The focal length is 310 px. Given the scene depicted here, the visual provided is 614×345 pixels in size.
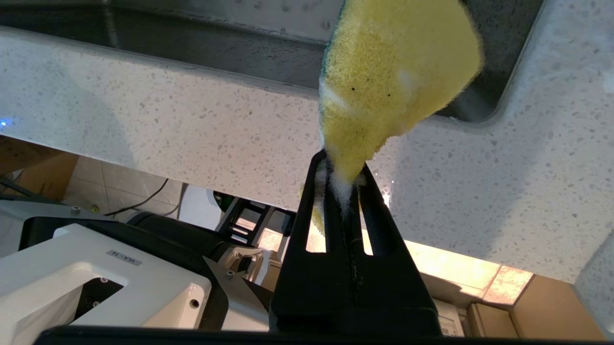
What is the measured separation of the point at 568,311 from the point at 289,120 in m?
1.26

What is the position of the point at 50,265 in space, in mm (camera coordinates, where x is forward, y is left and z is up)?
(307, 256, -93)

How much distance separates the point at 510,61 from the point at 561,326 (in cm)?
122.1

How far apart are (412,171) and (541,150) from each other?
0.08 meters

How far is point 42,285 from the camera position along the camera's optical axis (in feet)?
0.95

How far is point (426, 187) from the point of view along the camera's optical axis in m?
0.23

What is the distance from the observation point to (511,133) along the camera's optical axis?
0.657 feet

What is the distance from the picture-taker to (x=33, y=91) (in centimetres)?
27.2

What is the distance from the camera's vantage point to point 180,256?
1.293 ft

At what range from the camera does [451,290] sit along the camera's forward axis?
130.7 centimetres

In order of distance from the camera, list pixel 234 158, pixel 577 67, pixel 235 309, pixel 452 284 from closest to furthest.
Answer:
pixel 577 67 → pixel 234 158 → pixel 235 309 → pixel 452 284

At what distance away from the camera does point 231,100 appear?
23.7 cm

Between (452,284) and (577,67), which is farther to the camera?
(452,284)

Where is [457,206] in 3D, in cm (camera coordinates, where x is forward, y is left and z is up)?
(23.0, -11.3, -2.5)

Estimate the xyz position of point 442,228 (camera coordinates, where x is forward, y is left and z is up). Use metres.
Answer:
(0.241, -0.106, -0.044)

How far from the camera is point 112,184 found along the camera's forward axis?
58.69 inches

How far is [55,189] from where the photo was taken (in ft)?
4.81

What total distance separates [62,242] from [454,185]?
0.41 m

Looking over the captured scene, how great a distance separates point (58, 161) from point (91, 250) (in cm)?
132.6

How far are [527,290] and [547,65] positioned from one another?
1.38 metres

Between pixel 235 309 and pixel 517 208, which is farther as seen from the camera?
pixel 235 309

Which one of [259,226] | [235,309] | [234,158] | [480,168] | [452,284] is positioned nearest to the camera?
[480,168]
